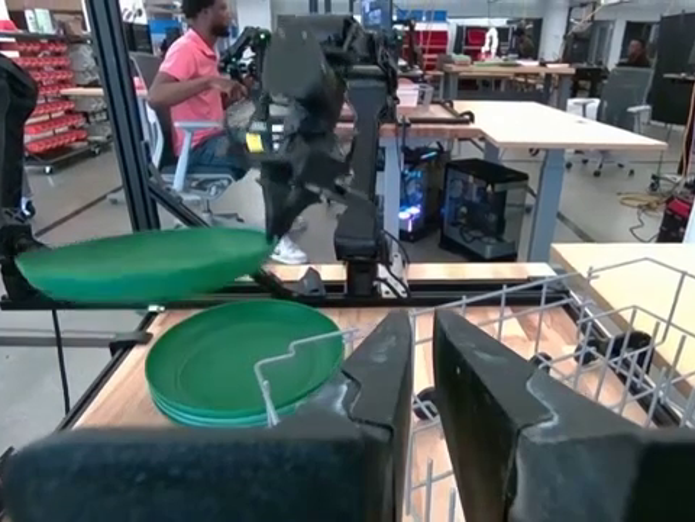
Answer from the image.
Q1. Give me the direct distance from pixel [426, 476] to pixel [200, 271]. I need it in centimetres. Format: JSON
A1. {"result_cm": 32.2}

Q2. I'd like the distance from the camera to pixel [200, 271]. I need it in centimetres. Format: JSON
A2. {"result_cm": 49.9}

Q3. Measured from the camera, is pixel [298, 71] farther than pixel [508, 329]? Format: JSON
A3. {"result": false}

Q4. I want to know how far pixel [64, 445] is from the camera. I need it in centimetres. Format: JSON
A4. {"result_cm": 3.8}

Q5. what depth is pixel [314, 147] at
I need it in centimetres. Format: JSON
A5. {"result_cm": 51.6}

Q6. What is the distance between the camera and pixel [424, 493]? I need it in centimetres. Format: JSON
A6. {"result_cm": 48.0}

